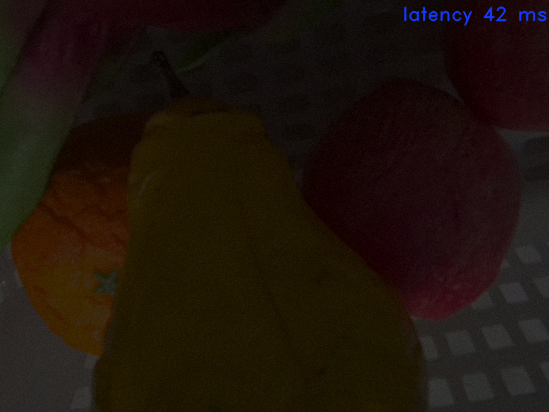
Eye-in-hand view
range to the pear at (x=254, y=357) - 0.092m
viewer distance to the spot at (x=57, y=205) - 0.134m
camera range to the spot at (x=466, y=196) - 0.125m
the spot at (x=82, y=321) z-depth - 0.143m
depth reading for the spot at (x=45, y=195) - 0.135m
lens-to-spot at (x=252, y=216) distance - 0.101m
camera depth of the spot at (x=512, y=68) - 0.121m
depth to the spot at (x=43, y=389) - 0.167m
